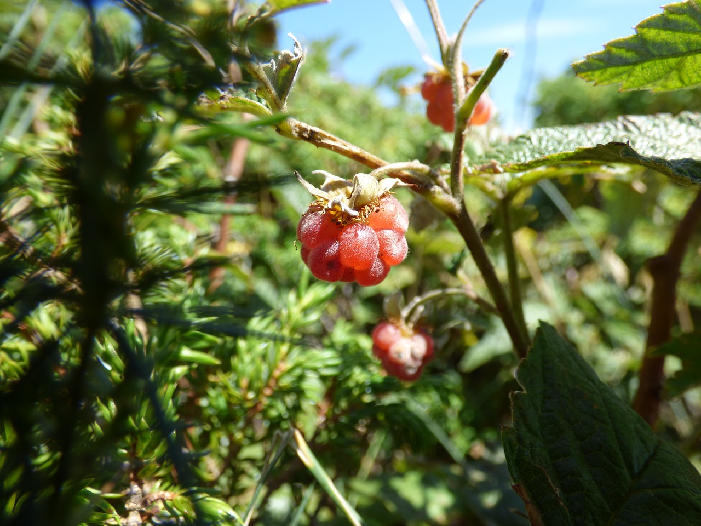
- viewer distance to the red raspberry at (355, 244): 3 inches
